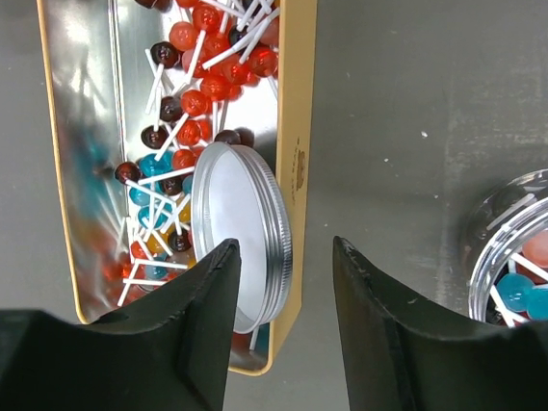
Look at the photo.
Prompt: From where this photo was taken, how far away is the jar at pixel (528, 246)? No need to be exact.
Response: Approximately 13 cm

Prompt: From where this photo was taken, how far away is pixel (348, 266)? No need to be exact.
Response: Approximately 11 cm

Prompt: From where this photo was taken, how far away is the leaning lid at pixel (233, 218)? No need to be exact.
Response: Approximately 18 cm

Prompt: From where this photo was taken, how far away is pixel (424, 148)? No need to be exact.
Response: Approximately 17 cm

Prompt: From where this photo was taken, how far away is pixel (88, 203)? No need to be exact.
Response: Approximately 21 cm

